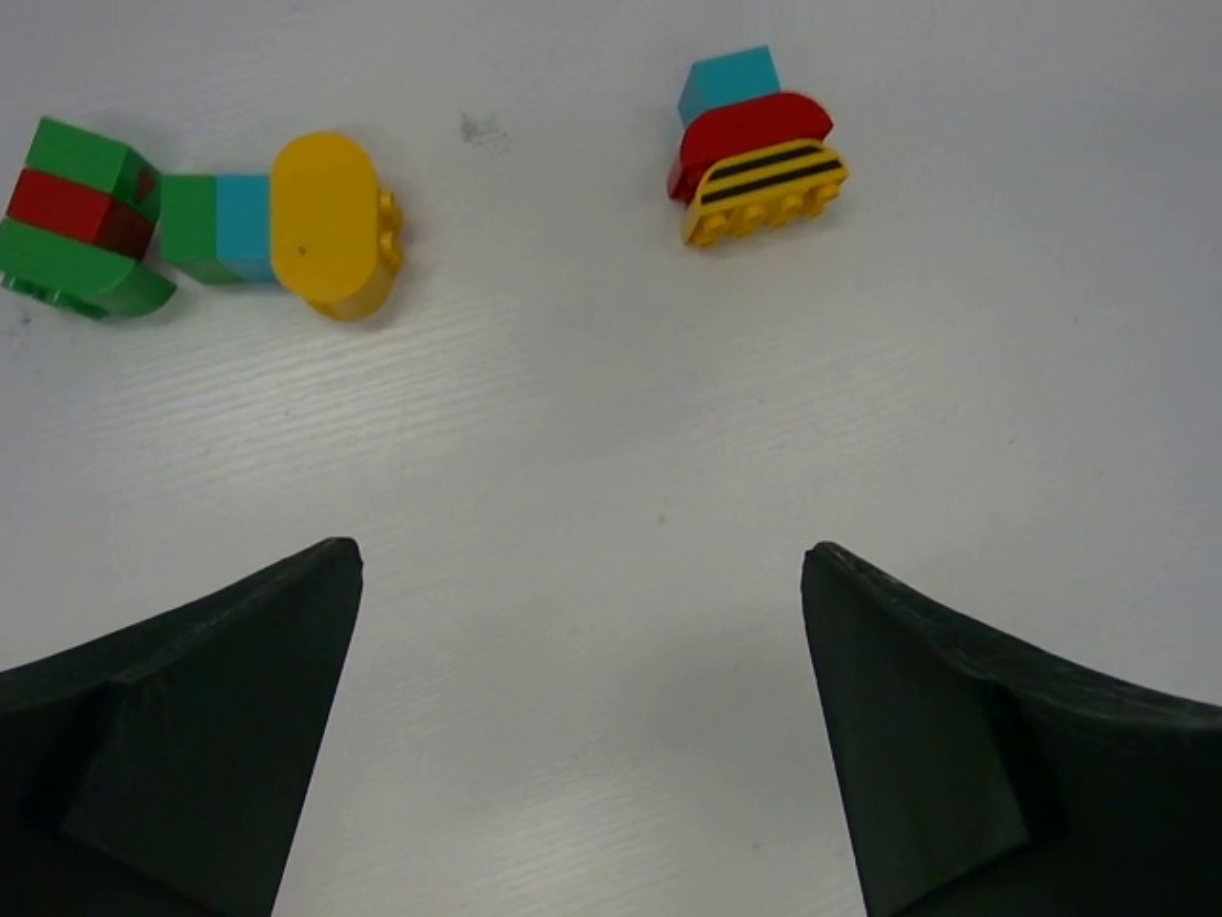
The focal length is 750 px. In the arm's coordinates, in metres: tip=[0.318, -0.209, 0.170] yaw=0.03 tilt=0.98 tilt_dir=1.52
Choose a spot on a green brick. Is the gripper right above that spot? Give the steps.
Green brick: at (65, 151)
Where the gripper would land: (545, 548)
Offset right in the picture ≈ -0.172 m
Offset up in the picture ≈ 0.139 m
Picture right, in the arm's axes = (cos(yaw), sin(yaw)) = (cos(0.03), sin(0.03)) = (1.000, 0.030)
Picture up, in the arm's axes = (-sin(yaw), cos(yaw)) = (-0.030, 1.000)
Move = offset right × picture right + offset up × picture up = -0.172 × (1.000, 0.030) + 0.139 × (-0.030, 1.000) = (-0.176, 0.134) m
New position = tip + move = (0.318, -0.209) + (-0.176, 0.134) = (0.142, -0.075) m
Length of the move = √((-0.176)² + 0.134²) = 0.221 m
Lined up (within 0.02 m)? 0.221 ≥ 0.02, so no
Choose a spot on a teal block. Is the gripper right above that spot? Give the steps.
Teal block: at (736, 77)
Where the gripper would land: (545, 548)
Offset right in the picture ≈ 0.069 m
Offset up in the picture ≈ 0.180 m
Picture right, in the arm's axes = (cos(yaw), sin(yaw)) = (cos(0.03), sin(0.03)) = (1.000, 0.030)
Picture up, in the arm's axes = (-sin(yaw), cos(yaw)) = (-0.030, 1.000)
Move = offset right × picture right + offset up × picture up = 0.069 × (1.000, 0.030) + 0.180 × (-0.030, 1.000) = (0.064, 0.182) m
New position = tip + move = (0.318, -0.209) + (0.064, 0.182) = (0.382, -0.027) m
Length of the move = √(0.064² + 0.182²) = 0.193 m
Lined up (within 0.02 m)? 0.193 ≥ 0.02, so no
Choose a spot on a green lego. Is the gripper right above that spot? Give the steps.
Green lego: at (83, 277)
Where the gripper would land: (545, 548)
Offset right in the picture ≈ -0.164 m
Offset up in the picture ≈ 0.094 m
Picture right, in the arm's axes = (cos(yaw), sin(yaw)) = (cos(0.03), sin(0.03)) = (1.000, 0.030)
Picture up, in the arm's axes = (-sin(yaw), cos(yaw)) = (-0.030, 1.000)
Move = offset right × picture right + offset up × picture up = -0.164 × (1.000, 0.030) + 0.094 × (-0.030, 1.000) = (-0.167, 0.089) m
New position = tip + move = (0.318, -0.209) + (-0.167, 0.089) = (0.151, -0.120) m
Length of the move = √((-0.167)² + 0.089²) = 0.189 m
Lined up (within 0.02 m)? 0.189 ≥ 0.02, so no
